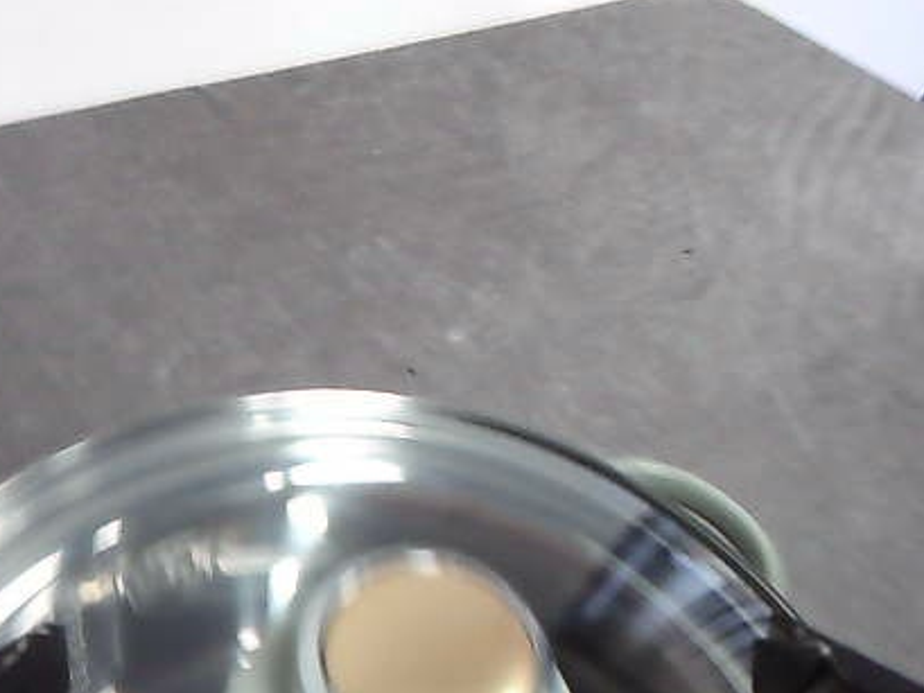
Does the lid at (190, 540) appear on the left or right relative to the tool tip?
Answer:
Left, no doubt.
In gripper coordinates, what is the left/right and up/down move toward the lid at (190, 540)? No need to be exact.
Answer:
It's 2 inches to the left and 2 inches down.
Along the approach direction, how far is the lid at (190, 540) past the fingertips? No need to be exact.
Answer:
About 5 inches along the axis.
